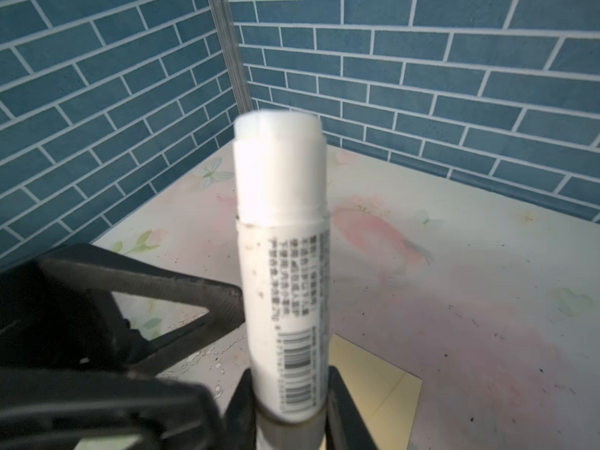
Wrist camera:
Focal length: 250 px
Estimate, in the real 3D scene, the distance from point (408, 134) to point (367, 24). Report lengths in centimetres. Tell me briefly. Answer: distance from point (408, 134) to point (367, 24) is roughly 19.7 centimeters
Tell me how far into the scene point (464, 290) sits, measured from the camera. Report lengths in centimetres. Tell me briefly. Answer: Measured from the camera, point (464, 290) is 36.0 centimeters away.
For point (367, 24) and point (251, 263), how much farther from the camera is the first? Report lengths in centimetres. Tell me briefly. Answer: Depth-wise, point (367, 24) exceeds point (251, 263) by 39.7 centimeters.
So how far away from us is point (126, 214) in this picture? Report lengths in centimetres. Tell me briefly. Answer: The range from the camera to point (126, 214) is 59.2 centimeters.
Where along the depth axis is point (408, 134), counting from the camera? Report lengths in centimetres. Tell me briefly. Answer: The camera is separated from point (408, 134) by 53.1 centimeters.
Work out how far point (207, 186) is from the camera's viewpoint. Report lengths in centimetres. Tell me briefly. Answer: Along the camera's viewing axis, point (207, 186) is 57.6 centimeters out.
